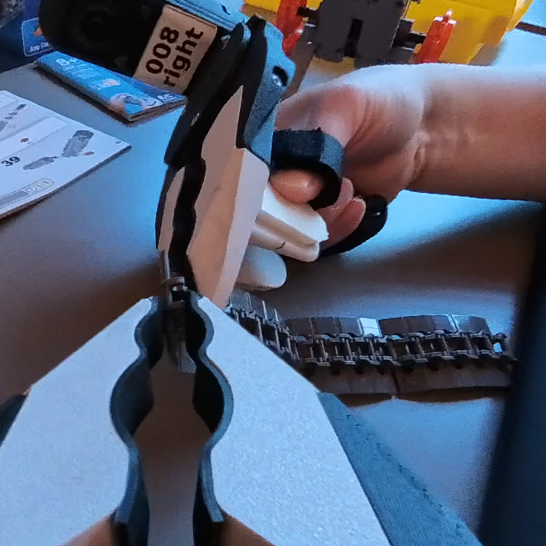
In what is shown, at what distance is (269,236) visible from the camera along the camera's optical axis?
18.9 centimetres

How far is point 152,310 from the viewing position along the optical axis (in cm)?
12.0

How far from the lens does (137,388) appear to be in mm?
95

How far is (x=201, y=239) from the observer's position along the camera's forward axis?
168mm

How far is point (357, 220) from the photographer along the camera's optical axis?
24.9 cm

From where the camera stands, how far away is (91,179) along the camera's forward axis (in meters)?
0.296

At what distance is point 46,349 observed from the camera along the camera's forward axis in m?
0.192

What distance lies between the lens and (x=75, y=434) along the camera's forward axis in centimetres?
7.6

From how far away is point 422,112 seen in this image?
26.7 cm

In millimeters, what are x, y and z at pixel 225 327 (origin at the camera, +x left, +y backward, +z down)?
(14, -116, 15)
